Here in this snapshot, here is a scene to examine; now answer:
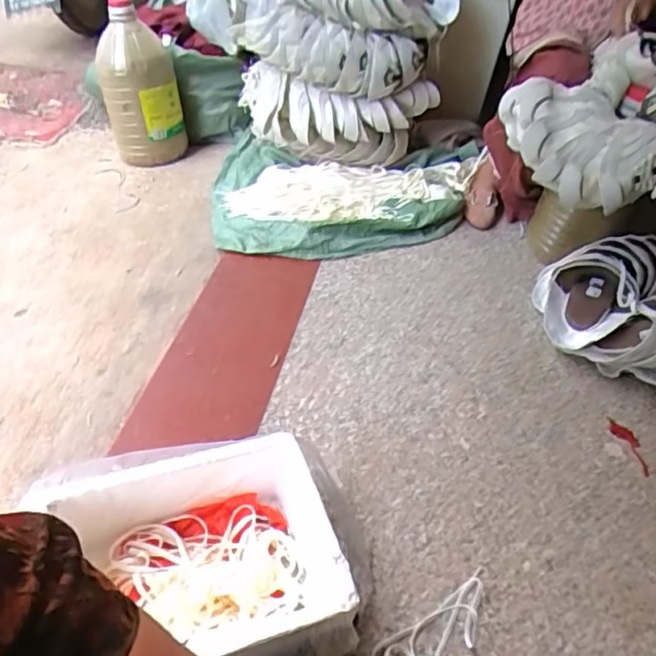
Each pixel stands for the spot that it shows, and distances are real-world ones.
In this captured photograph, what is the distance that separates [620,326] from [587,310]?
71 millimetres

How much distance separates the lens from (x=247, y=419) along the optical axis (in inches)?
40.90

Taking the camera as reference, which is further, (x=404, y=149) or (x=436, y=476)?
(x=404, y=149)

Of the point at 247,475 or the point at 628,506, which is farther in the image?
the point at 628,506

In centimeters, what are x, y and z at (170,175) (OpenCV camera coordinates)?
(-43.7, -42.4, 166.1)

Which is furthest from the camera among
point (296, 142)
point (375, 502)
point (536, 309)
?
point (296, 142)

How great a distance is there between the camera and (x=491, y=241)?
1463 mm

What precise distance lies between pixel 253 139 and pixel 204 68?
32.4 cm

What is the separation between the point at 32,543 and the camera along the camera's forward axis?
28.5 centimetres

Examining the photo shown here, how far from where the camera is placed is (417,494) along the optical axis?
972mm

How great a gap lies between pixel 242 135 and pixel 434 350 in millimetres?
847

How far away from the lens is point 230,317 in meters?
1.207

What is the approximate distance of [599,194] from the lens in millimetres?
1116

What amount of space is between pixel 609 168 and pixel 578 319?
0.302 metres

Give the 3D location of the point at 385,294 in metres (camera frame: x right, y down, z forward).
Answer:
(0.124, -0.072, 1.285)

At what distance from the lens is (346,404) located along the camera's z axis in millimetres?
1085

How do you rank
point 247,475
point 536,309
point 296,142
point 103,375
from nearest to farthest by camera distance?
point 247,475 → point 103,375 → point 536,309 → point 296,142

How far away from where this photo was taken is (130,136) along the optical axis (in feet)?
5.720

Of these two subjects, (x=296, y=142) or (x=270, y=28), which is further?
(x=296, y=142)

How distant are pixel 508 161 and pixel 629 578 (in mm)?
865

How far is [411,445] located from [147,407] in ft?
1.526

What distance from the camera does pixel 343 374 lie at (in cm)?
113.4

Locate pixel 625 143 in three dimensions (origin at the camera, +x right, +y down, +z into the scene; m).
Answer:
(0.536, -0.333, 1.077)
